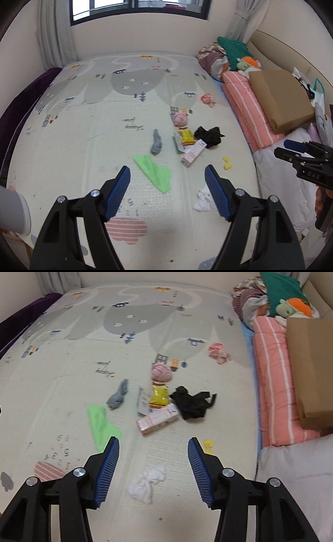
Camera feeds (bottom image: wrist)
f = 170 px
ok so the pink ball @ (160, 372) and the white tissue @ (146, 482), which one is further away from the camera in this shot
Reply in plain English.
Ranking the pink ball @ (160, 372) and the white tissue @ (146, 482) by depth, the farther comes out as the pink ball.

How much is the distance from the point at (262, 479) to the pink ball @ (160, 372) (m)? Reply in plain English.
The distance separating the point at (262, 479) and the pink ball @ (160, 372) is roughly 0.465 m.

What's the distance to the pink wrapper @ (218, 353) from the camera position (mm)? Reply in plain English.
The pink wrapper @ (218, 353) appears at a camera distance of 604 mm.

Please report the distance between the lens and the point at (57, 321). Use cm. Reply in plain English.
The distance from the camera to the point at (57, 321) is 83.7 cm.

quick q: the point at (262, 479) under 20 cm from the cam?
no

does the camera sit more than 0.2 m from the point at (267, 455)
yes

